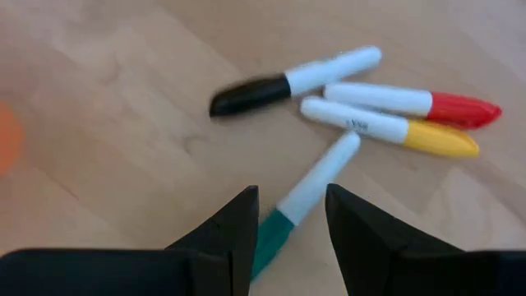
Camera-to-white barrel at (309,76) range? 12.5 cm
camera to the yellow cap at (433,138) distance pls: 12.5 cm
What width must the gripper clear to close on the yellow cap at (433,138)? 1.4 cm
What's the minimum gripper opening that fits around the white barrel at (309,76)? 1.1 cm
